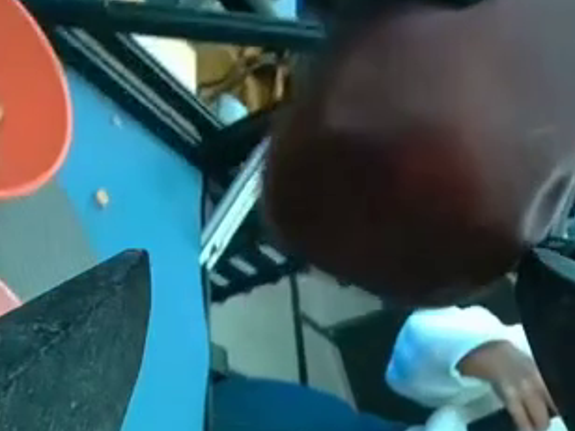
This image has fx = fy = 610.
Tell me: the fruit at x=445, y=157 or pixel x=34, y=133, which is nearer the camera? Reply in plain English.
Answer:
From the camera's viewpoint, the closer of the fruit at x=445, y=157 and pixel x=34, y=133 is the fruit at x=445, y=157.
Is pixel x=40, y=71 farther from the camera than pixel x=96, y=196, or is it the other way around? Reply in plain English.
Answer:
Of the two, pixel x=40, y=71 and pixel x=96, y=196, the farther is pixel x=96, y=196.
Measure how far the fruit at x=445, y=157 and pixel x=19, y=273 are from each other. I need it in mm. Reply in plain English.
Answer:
Measured in 3D, the distance from the fruit at x=445, y=157 to pixel x=19, y=273 is 332 mm.
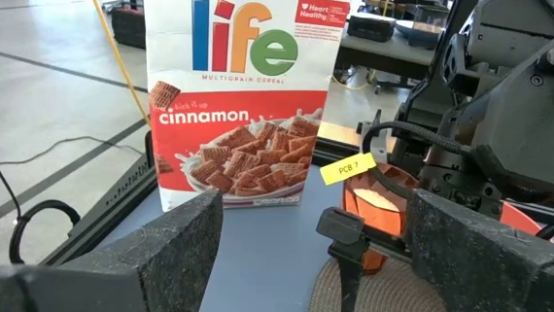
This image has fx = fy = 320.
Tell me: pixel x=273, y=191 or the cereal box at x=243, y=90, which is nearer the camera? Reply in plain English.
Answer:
From the camera's viewpoint, the closer of pixel x=273, y=191 and the cereal box at x=243, y=90 is the cereal box at x=243, y=90.
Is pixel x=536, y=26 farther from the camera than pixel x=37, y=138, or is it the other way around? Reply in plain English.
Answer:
Of the two, pixel x=536, y=26 and pixel x=37, y=138, the farther is pixel x=37, y=138.
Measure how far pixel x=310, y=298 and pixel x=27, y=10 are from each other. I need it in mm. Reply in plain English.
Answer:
Measured in 3D, the distance from pixel x=310, y=298 to pixel x=27, y=10 is 5608 mm.
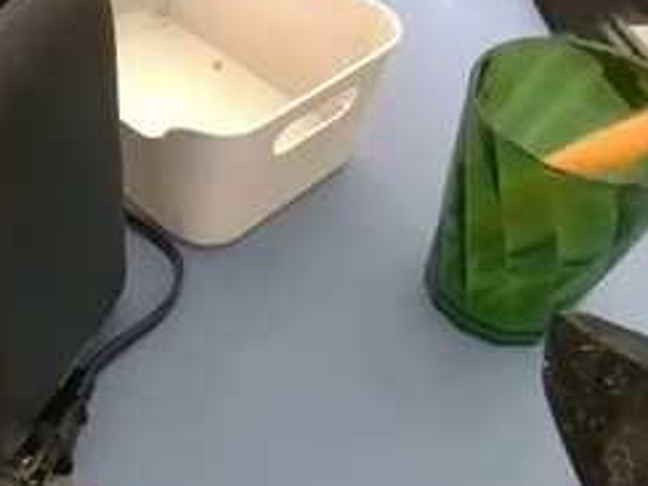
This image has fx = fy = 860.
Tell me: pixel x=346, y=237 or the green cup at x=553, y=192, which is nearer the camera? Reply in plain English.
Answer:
From the camera's viewpoint, the closer of pixel x=346, y=237 and the green cup at x=553, y=192 is the green cup at x=553, y=192.
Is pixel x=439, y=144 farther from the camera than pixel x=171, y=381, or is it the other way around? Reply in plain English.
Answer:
Of the two, pixel x=439, y=144 and pixel x=171, y=381, the farther is pixel x=439, y=144.
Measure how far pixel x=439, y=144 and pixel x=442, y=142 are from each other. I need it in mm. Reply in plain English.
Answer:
Measured in 3D, the distance from pixel x=439, y=144 to pixel x=442, y=142 is 3 mm.
